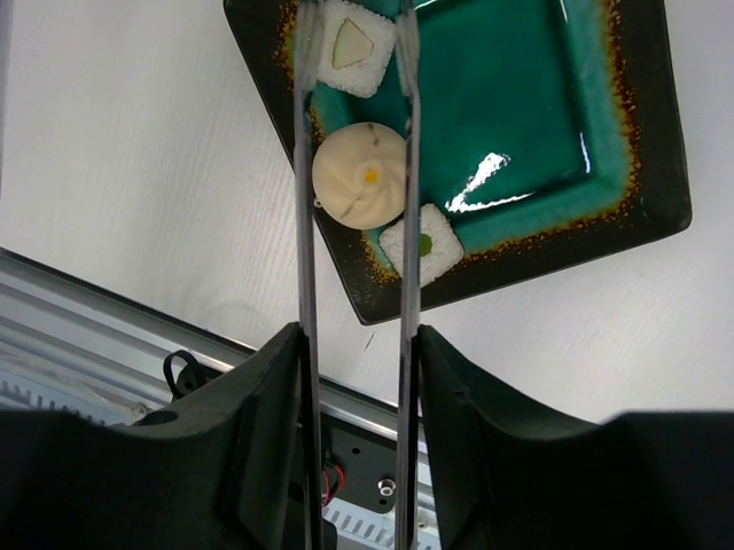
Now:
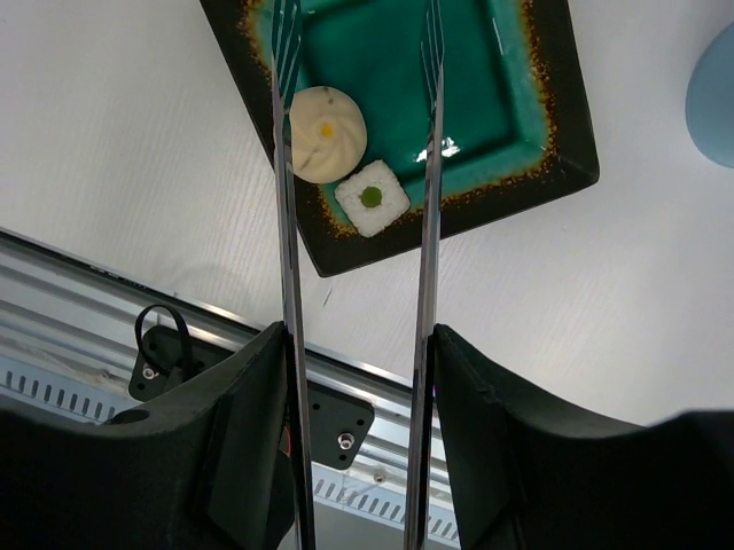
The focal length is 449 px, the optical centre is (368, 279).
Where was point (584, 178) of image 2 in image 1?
[671, 223]
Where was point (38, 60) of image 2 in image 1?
[68, 93]
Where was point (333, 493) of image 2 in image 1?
[372, 533]
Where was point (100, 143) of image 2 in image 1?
[131, 178]
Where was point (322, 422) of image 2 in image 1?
[363, 467]
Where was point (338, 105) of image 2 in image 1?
[385, 147]
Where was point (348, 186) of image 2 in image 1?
[394, 232]
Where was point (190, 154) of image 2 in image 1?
[224, 189]
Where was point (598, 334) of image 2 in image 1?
[673, 388]
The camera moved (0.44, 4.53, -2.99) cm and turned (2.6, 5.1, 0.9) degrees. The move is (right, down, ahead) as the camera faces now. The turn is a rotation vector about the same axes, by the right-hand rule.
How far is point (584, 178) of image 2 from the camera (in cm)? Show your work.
Match in image 1: (671, 223)
Lens distortion: small
Corrected for the turn = (671, 223) rotated by (-2.6, -5.1, -0.9) degrees = (614, 242)
Shift in y = 242 − 178 = 64 px
Pixels from centre = 242 − 279 = -37 px
Depth = (focal length × move down − pixels from centre × move ahead) / shift = (449 × 4.53 − (-37) × (-2.99)) / 64 = (2033.97 − 110.63) / 64 = 1923.34 / 64 = 30.1 cm
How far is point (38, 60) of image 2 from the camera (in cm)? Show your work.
Match in image 1: (68, 93)
Lens distortion: small
Corrected for the turn = (68, 93) rotated by (-2.6, -5.1, -0.9) degrees = (10, 110)
Shift in y = 110 − 60 = 50 px
Pixels from centre = 110 − 279 = -169 px
Depth = (focal length × move down − pixels from centre × move ahead) / shift = (449 × 4.53 − (-169) × (-2.99)) / 50 = (2033.97 − 505.31) / 50 = 1528.66 / 50 = 30.6 cm
